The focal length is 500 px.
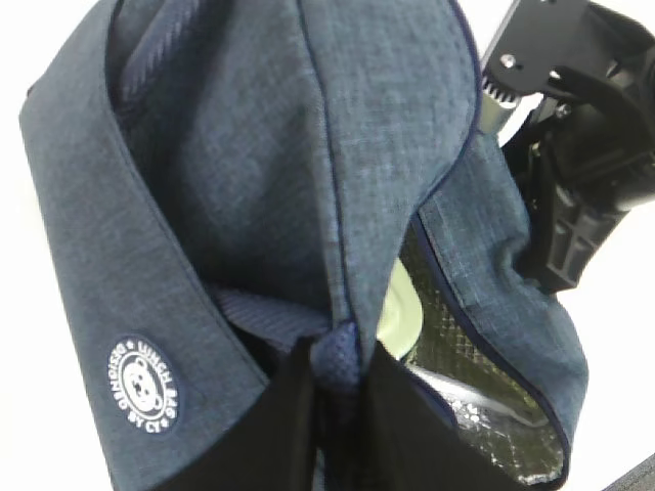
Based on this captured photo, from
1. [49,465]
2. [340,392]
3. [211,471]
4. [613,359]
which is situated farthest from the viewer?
[613,359]

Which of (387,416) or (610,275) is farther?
(610,275)

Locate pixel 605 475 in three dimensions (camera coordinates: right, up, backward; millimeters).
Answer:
(196, -174, -358)

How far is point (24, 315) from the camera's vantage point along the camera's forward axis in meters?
0.294

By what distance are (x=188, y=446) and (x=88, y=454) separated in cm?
20.0

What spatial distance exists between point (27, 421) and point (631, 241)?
17.08 inches

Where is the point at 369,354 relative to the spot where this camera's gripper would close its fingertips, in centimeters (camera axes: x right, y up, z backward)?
(0.6, 0.7, 2.2)

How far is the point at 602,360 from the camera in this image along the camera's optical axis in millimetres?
373

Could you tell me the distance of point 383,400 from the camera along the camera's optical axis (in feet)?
0.290

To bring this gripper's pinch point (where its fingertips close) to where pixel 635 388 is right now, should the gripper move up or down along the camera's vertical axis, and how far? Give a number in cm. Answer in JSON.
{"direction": "down", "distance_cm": 8.6}

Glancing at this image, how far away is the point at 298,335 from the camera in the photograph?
10.6 centimetres

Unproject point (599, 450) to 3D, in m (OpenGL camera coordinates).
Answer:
(0.193, -0.157, -0.360)

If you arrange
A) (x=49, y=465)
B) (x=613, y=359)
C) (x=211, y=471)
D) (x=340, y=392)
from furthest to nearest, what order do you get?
(x=613, y=359), (x=49, y=465), (x=340, y=392), (x=211, y=471)

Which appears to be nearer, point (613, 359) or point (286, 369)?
point (286, 369)

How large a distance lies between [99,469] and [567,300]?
331mm

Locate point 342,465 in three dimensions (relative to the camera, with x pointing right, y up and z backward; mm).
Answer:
(3, -46, -98)

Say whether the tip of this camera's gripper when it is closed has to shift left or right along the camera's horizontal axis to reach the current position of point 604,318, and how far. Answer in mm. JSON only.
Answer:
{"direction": "right", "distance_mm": 205}

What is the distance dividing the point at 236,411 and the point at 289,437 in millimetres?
49

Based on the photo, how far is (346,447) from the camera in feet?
0.320

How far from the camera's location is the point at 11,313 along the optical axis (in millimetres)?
292

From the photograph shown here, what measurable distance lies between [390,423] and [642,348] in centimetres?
38.2

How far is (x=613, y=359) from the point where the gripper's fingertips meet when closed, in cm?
33.6

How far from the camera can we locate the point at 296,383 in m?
0.093

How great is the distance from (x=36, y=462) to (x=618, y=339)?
1.294ft

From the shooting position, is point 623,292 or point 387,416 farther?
point 623,292

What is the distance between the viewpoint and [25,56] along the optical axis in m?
0.320

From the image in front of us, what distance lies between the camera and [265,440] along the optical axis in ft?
0.243
